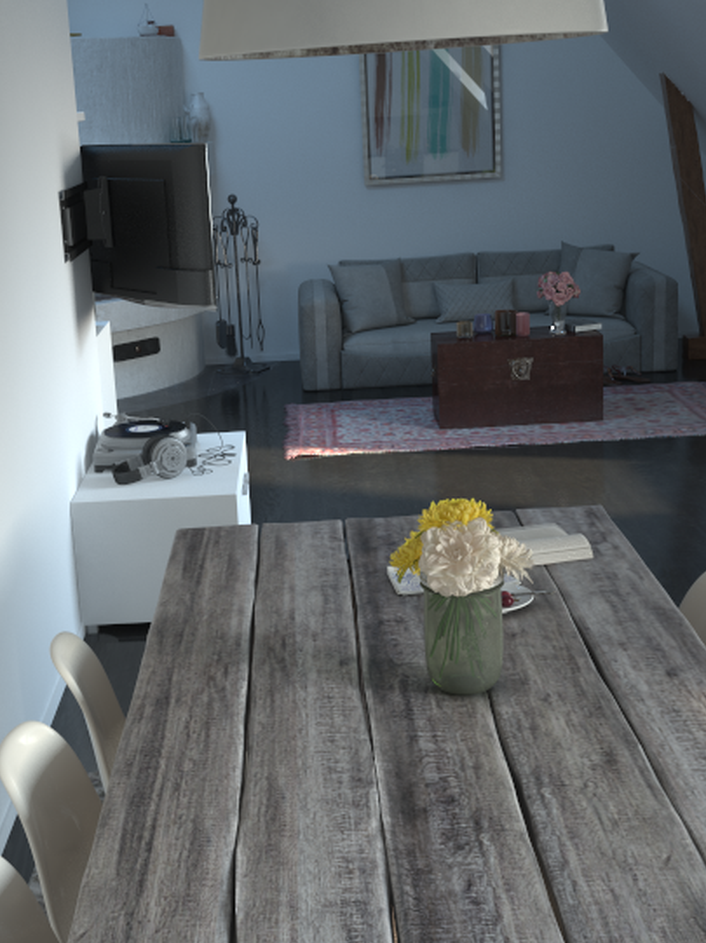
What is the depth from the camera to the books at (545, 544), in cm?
374.1
